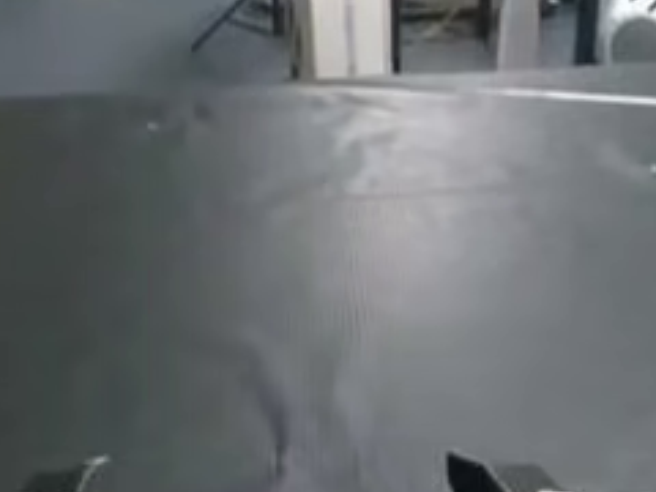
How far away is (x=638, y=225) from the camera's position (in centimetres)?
43.1

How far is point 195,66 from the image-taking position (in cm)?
329.8

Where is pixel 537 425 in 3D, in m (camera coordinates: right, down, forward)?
(0.070, 0.061, 0.312)

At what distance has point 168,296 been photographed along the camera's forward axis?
38.5cm

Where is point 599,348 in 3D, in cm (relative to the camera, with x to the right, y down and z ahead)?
(10.1, 3.9, 34.9)

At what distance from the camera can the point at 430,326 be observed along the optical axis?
0.36 metres

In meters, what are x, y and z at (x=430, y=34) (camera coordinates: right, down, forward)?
(0.376, -0.796, 3.457)

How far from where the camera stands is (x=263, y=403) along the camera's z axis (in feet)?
1.06

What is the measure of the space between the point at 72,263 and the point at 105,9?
3911mm

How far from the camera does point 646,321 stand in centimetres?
36.5

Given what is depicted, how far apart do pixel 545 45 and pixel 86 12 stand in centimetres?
208.4

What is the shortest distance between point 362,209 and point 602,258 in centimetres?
11.5

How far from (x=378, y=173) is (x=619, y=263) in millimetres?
137

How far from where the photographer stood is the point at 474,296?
38.1 centimetres

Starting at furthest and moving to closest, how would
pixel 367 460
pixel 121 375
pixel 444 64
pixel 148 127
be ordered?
1. pixel 444 64
2. pixel 148 127
3. pixel 121 375
4. pixel 367 460

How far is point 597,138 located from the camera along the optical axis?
0.52 meters

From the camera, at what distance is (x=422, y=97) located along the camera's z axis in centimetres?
57.7

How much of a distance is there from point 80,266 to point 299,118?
193 millimetres

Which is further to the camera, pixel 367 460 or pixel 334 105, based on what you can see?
pixel 334 105

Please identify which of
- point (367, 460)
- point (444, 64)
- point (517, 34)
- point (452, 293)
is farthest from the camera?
point (444, 64)

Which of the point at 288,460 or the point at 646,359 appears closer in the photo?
the point at 288,460

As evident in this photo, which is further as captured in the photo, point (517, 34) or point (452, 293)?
point (517, 34)

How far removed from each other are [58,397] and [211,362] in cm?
5.9
